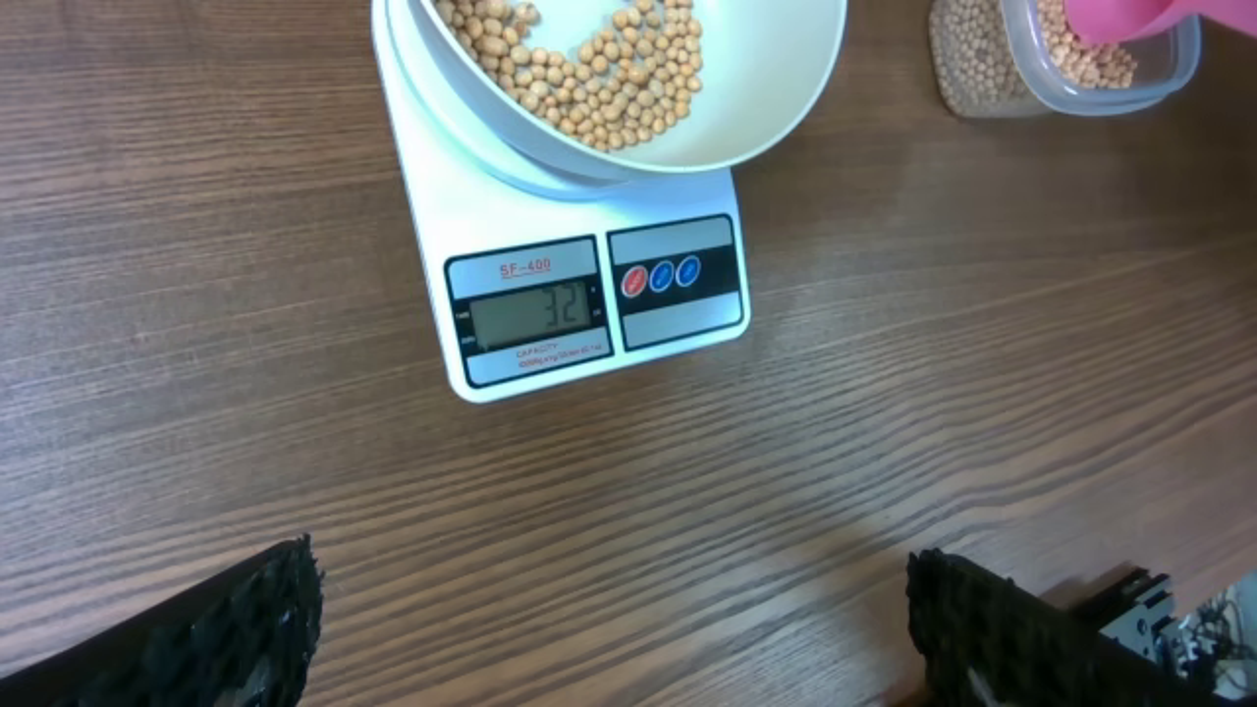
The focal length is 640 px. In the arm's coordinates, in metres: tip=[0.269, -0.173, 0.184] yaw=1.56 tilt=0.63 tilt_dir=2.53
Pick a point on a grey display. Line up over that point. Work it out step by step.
Grey display: at (525, 315)
Where the gripper would land: (453, 454)
Error right in the picture ≈ 0.026 m
Error up in the picture ≈ 0.060 m
Picture right, in the arm's axes = (cos(yaw), sin(yaw)) = (cos(1.56), sin(1.56)) = (0.011, 1.000)
Picture up, in the arm's axes = (-sin(yaw), cos(yaw)) = (-1.000, 0.011)
Move = error right × picture right + error up × picture up = 0.026 × (0.011, 1.000) + 0.060 × (-1.000, 0.011) = (-0.060, 0.027) m
New position = tip + move = (0.269, -0.173) + (-0.060, 0.027) = (0.209, -0.146) m
Length of the move = √((-0.060)² + 0.027²) = 0.066 m
Lined up to begin with (within 0.02 m)? 0.066 ≥ 0.02, so no
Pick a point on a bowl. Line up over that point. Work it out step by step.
Bowl: at (770, 40)
Where the gripper would land: (453, 454)
Error right in the picture ≈ 0.113 m
Error up in the picture ≈ 0.174 m
Picture right, in the arm's axes = (cos(yaw), sin(yaw)) = (cos(1.56), sin(1.56)) = (0.011, 1.000)
Picture up, in the arm's axes = (-sin(yaw), cos(yaw)) = (-1.000, 0.011)
Move = error right × picture right + error up × picture up = 0.113 × (0.011, 1.000) + 0.174 × (-1.000, 0.011) = (-0.173, 0.115) m
New position = tip + move = (0.269, -0.173) + (-0.173, 0.115) = (0.096, -0.058) m
Length of the move = √((-0.173)² + 0.115²) = 0.208 m
Lined up to begin with (within 0.02 m)? 0.208 ≥ 0.02, so no
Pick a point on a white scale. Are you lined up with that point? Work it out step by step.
White scale: at (586, 271)
Where the gripper would land: (453, 454)
Error right in the picture ≈ 0.052 m
Error up in the picture ≈ 0.081 m
Picture right, in the arm's axes = (cos(yaw), sin(yaw)) = (cos(1.56), sin(1.56)) = (0.011, 1.000)
Picture up, in the arm's axes = (-sin(yaw), cos(yaw)) = (-1.000, 0.011)
Move = error right × picture right + error up × picture up = 0.052 × (0.011, 1.000) + 0.081 × (-1.000, 0.011) = (-0.080, 0.053) m
New position = tip + move = (0.269, -0.173) + (-0.080, 0.053) = (0.189, -0.120) m
Length of the move = √((-0.080)² + 0.053²) = 0.096 m
Lined up (within 0.02 m)? 0.096 ≥ 0.02, so no
